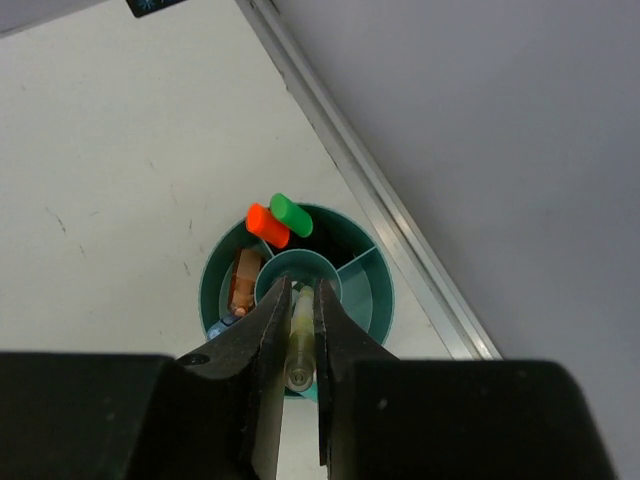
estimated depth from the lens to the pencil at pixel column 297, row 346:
4.5 inches
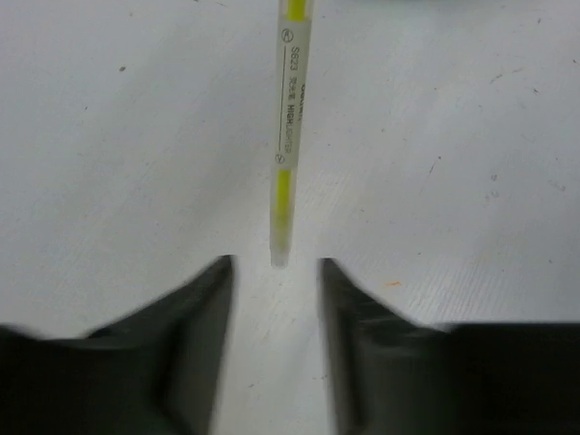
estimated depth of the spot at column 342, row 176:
13.3 inches
